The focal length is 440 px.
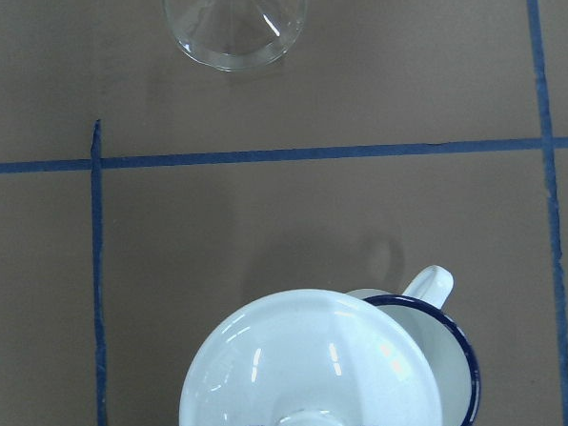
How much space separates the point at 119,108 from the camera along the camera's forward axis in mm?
402

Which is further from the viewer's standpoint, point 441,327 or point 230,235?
point 230,235

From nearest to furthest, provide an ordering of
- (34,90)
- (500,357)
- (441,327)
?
(441,327) < (500,357) < (34,90)

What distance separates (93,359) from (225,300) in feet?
0.420

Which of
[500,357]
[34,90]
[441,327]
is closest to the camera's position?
[441,327]

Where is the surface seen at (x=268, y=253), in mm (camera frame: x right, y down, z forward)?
(-14, 35, 390)

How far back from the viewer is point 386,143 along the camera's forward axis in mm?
391

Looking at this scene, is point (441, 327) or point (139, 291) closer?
point (441, 327)

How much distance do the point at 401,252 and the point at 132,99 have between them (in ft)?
0.908

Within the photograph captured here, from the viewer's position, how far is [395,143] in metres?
0.391

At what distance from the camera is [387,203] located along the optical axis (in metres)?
0.388

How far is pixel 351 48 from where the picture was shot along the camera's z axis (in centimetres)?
39.8

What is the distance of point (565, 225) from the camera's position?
38.2 centimetres

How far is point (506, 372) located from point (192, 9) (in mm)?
424

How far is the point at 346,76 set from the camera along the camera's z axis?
15.60 inches

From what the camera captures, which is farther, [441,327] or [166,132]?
[166,132]

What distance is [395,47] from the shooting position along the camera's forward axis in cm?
39.7

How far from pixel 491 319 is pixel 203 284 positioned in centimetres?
25.0

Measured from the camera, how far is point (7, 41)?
41.0 centimetres

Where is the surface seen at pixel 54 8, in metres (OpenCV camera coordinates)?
(-0.214, -0.191, 0.410)

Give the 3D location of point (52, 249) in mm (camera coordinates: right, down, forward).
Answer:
(-208, 33, 397)

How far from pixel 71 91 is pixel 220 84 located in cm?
13.7
